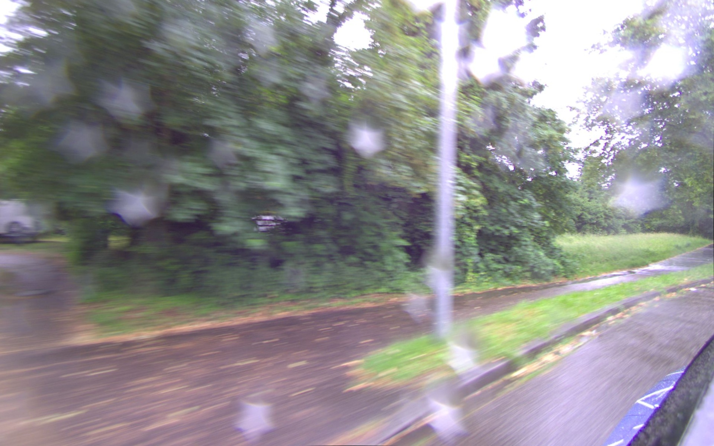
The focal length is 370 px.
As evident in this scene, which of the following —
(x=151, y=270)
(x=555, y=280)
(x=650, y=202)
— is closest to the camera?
(x=151, y=270)

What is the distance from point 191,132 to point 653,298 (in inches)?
374

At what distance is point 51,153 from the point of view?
8074 mm

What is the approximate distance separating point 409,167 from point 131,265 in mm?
6295

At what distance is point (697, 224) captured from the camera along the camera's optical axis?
201ft

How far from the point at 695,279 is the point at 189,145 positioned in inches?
482

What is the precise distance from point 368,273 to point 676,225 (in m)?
77.8

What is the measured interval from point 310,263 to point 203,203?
2.74 metres

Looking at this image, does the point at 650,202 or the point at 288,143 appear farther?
the point at 650,202

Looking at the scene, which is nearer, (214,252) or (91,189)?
(91,189)

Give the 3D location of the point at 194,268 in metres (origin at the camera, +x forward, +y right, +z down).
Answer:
(8.39, -3.58, 1.08)

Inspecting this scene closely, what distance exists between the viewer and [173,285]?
26.8 feet

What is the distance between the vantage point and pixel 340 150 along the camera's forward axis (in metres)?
9.40

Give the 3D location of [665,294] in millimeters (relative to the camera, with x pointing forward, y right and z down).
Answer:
(7828, 6645, 1546)

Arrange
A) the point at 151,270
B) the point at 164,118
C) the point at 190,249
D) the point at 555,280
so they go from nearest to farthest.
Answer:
the point at 164,118, the point at 151,270, the point at 190,249, the point at 555,280

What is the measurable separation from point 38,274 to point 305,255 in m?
7.95

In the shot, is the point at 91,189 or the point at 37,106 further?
the point at 37,106

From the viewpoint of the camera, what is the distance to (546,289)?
1304 cm

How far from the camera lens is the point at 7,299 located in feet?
25.5

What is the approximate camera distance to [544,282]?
49.0 ft

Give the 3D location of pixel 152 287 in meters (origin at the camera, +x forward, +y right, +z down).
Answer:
(7.74, -4.19, 1.38)

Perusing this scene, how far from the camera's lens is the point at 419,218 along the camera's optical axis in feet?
45.6

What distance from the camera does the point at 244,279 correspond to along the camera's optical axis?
7582 millimetres
